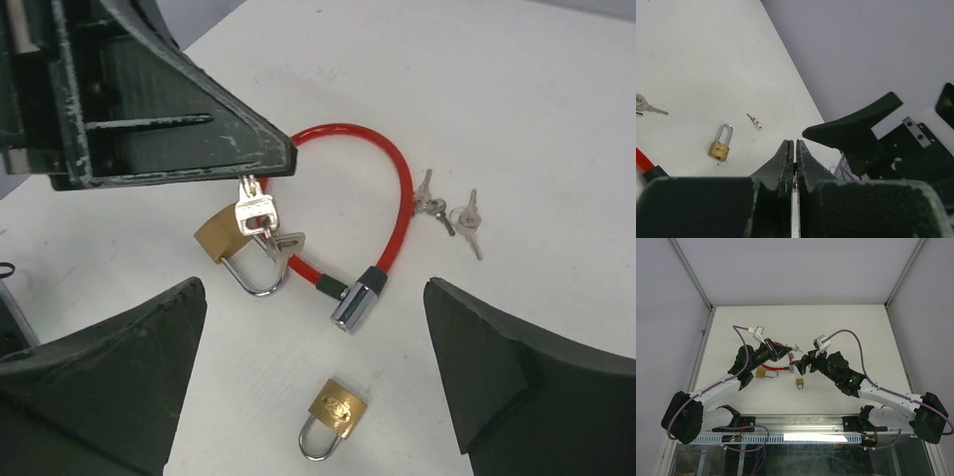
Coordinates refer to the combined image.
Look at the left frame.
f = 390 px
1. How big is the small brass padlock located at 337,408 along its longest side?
~5.9cm
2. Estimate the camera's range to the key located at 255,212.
~16.5cm
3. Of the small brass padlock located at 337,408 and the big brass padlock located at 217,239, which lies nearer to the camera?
the small brass padlock
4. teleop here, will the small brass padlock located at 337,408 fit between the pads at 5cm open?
yes
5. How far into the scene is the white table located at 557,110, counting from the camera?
~40.6cm
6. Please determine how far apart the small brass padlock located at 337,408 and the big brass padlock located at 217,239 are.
~20.5cm
